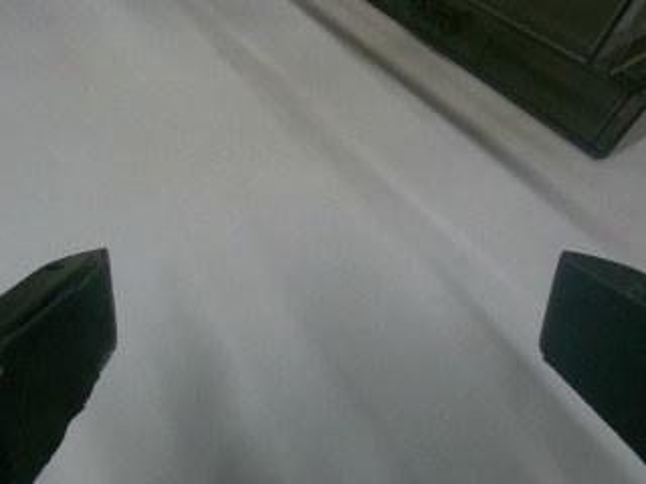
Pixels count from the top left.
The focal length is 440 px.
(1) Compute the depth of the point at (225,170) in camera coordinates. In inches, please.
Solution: 7.6in
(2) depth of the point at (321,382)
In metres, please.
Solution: 0.143m
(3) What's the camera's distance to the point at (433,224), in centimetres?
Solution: 18.6cm
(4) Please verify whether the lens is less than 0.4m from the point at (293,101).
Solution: yes
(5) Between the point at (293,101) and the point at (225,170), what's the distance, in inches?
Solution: 2.3in
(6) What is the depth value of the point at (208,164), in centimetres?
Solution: 19.4cm
